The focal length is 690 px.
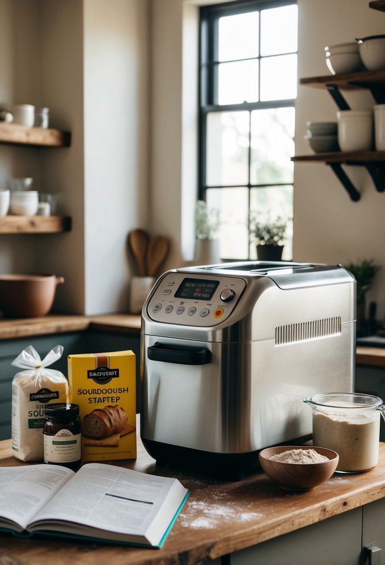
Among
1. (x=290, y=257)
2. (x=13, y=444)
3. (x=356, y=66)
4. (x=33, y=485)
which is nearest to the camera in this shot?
(x=33, y=485)

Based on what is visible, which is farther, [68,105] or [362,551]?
[68,105]

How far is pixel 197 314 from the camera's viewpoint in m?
1.29

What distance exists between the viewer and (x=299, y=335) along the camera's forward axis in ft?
4.50

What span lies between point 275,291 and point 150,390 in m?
0.32

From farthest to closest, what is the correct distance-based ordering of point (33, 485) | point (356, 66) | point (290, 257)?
1. point (290, 257)
2. point (356, 66)
3. point (33, 485)

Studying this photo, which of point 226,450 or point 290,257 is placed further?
point 290,257

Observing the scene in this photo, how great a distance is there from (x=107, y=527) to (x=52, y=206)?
2.67 m

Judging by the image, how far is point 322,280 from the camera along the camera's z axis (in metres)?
1.45

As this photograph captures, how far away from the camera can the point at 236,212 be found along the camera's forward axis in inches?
146

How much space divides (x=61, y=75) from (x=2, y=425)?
1.76 m

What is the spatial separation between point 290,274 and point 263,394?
252 millimetres

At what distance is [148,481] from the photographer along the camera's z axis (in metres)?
1.20

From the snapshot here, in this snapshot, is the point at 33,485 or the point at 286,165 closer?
the point at 33,485

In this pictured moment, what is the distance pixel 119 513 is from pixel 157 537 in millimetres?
79

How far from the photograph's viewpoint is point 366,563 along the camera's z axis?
1.28 metres

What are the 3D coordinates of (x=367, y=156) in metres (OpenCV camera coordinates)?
(0.66, -0.48, 2.61)

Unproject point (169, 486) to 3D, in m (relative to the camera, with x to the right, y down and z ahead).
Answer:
(-0.04, 0.35, 1.17)

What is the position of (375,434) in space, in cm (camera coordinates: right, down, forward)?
(35, 29, 132)

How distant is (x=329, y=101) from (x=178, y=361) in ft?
6.83

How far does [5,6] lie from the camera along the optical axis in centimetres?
344

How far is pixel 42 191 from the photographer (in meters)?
3.69

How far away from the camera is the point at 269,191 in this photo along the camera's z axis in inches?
140
